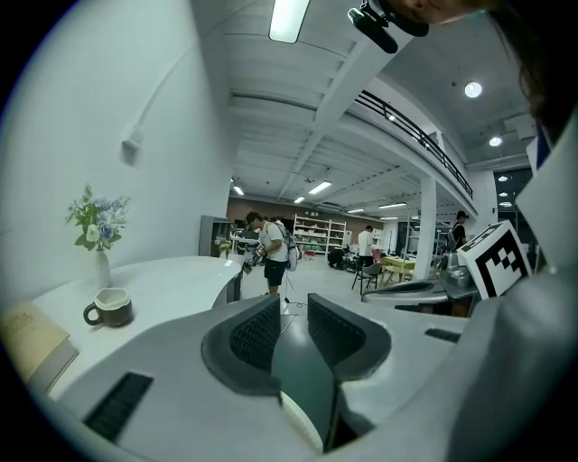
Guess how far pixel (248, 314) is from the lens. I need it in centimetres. 6.8 centimetres
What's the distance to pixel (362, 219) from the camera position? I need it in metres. 4.902 metres
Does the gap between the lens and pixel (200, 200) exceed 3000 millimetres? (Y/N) N
